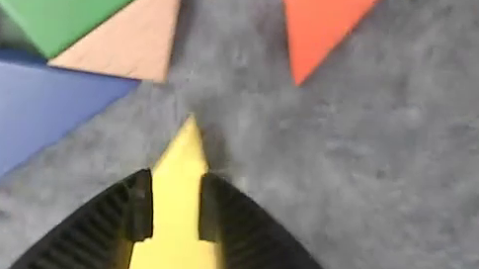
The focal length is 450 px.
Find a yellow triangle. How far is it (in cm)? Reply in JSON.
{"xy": [172, 262], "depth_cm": 17.3}
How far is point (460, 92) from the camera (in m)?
0.14
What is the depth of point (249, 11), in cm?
13.2
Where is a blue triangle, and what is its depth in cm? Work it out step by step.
Pixel: (34, 103)
Edge pixels: (9, 51), (64, 135)
Size in pixels = √((64 - 9)² + (135 - 51)²) = 100 px
Physical size ≈ 3.2 cm
Distance = focal length × physical size / size in pixels = 450 × 3.2 / 100 = 14.4 cm
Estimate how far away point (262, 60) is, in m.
0.14
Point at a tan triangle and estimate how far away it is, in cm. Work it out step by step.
Pixel: (130, 44)
Edge pixels: (118, 13), (165, 76)
Size in pixels = √((165 - 118)² + (76 - 13)²) = 79 px
Physical size ≈ 2.4 cm
Distance = focal length × physical size / size in pixels = 450 × 2.4 / 79 = 13.7 cm
